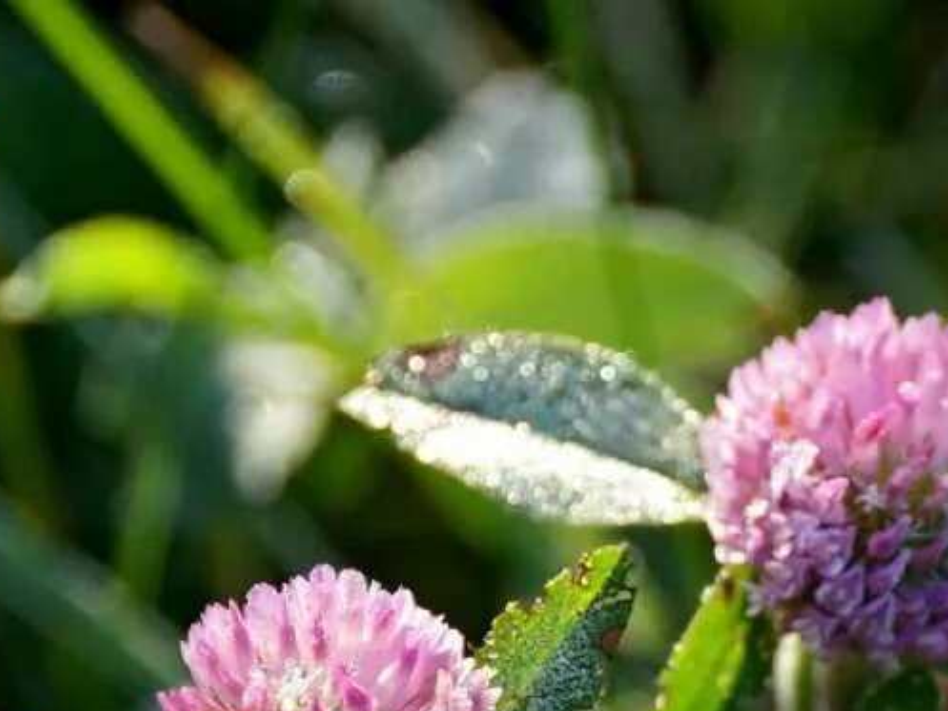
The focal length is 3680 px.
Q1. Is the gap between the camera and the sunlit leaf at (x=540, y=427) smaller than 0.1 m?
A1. no

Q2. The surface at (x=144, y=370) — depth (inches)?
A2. about 15.5 in

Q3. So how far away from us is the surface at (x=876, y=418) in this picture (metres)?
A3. about 0.261 m

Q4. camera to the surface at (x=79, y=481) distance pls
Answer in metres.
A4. about 0.407 m

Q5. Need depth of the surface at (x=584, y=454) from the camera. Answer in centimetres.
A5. about 27.6 cm

